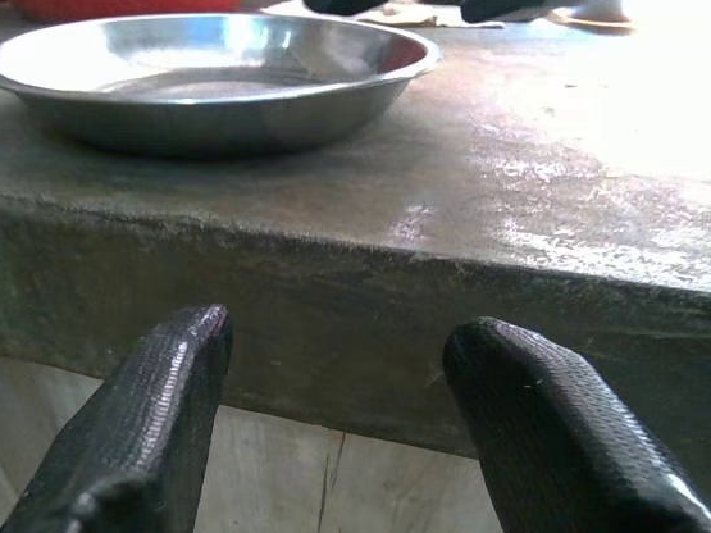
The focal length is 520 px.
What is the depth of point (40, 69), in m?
0.23
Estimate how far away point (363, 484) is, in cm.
23.1
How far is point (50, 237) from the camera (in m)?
0.16
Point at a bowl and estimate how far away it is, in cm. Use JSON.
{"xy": [174, 85], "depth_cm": 26.4}
